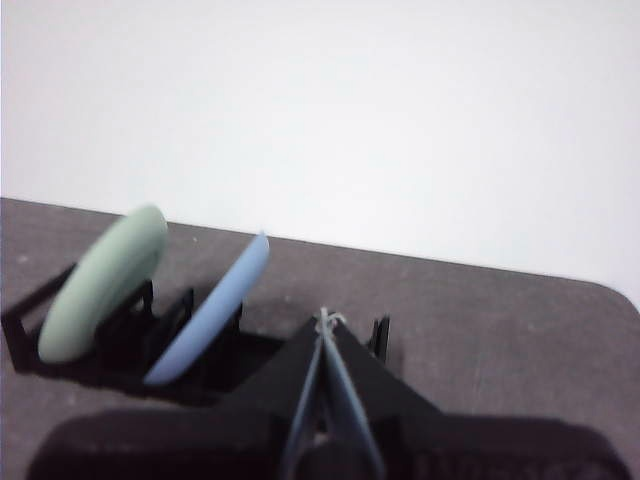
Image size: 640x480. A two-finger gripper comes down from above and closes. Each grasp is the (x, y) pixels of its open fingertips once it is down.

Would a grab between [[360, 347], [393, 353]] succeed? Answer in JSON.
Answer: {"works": true}

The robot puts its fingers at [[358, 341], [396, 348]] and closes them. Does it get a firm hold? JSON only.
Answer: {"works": true}

